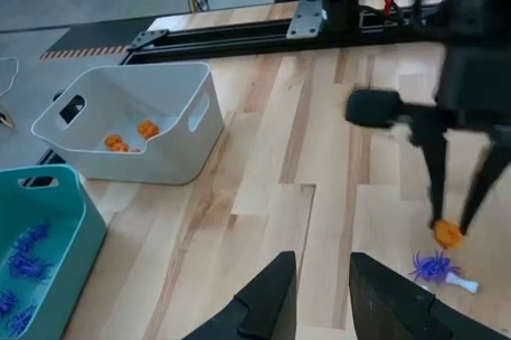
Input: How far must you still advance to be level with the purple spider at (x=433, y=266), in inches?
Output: Approx. 7.0 in.
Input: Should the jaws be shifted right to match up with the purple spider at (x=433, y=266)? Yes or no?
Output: yes
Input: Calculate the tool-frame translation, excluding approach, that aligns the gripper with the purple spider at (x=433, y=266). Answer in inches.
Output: Right: 4.4 in, down: 3.9 in.
